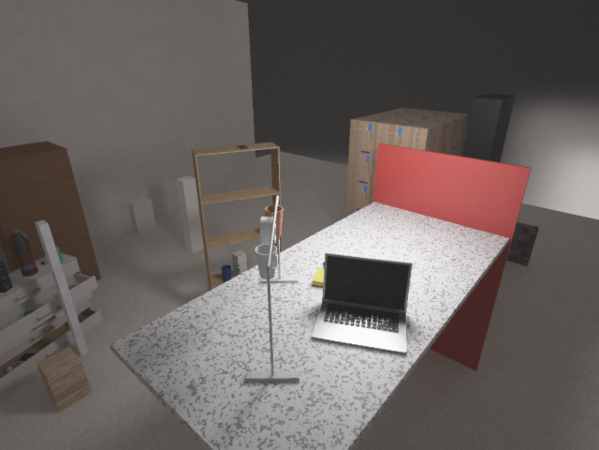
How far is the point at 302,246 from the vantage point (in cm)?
187.9

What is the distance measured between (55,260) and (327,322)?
1.752 metres

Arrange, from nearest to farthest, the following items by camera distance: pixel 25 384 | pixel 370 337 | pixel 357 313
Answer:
pixel 370 337
pixel 357 313
pixel 25 384

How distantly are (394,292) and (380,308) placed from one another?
0.286 ft

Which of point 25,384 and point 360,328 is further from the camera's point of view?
point 25,384

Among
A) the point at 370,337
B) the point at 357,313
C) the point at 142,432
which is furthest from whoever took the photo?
the point at 142,432

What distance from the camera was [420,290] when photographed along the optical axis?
1.529 metres

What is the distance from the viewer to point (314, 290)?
1530 millimetres

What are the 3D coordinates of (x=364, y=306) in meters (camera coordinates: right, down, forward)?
(0.248, 0.308, 1.410)

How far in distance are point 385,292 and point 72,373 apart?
182.4 cm

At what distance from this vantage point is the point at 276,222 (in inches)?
52.45

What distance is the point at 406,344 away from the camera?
4.027 ft

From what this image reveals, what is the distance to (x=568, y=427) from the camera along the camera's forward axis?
1.987 m

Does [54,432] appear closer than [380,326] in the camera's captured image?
No

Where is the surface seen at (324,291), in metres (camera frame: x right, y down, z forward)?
(0.096, 0.256, 1.434)

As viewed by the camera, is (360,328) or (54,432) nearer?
(360,328)

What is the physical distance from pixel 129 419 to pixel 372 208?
6.057 feet

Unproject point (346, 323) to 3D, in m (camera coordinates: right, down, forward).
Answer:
(0.168, 0.352, 1.319)

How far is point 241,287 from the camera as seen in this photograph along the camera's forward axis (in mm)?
1549

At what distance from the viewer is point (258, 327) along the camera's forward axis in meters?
1.321

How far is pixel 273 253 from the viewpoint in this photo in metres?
1.144

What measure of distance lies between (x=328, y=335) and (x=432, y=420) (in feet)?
3.957

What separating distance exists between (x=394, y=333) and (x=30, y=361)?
2304 mm
